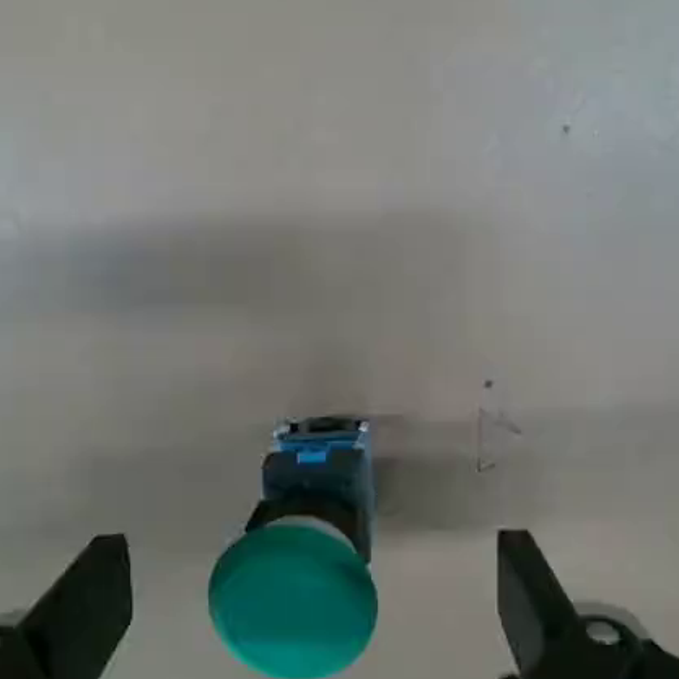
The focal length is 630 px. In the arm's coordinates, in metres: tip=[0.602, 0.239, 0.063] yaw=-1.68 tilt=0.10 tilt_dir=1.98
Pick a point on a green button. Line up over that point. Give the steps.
Green button: pixel (295, 600)
Where the gripper would land: (319, 536)
Error right in the image ≈ -0.002 m
Error up in the image ≈ -0.005 m
Image right, in the arm's axes = (cos(yaw), sin(yaw)) = (cos(-1.68), sin(-1.68)) = (-0.109, -0.994)
Image up, in the arm's axes = (-sin(yaw), cos(yaw)) = (0.994, -0.109)
Move = error right · image right + error up · image up = -0.002 · (-0.109, -0.994) + (-0.005) · (0.994, -0.109) = (-0.005, 0.003) m
Goal = tip + move = (0.602, 0.239) + (-0.005, 0.003) = (0.597, 0.242) m
Distance to move = √((-0.005)² + 0.003²) = 0.006 m
Lined up already (within 0.02 m)? 0.006 < 0.02, so yes
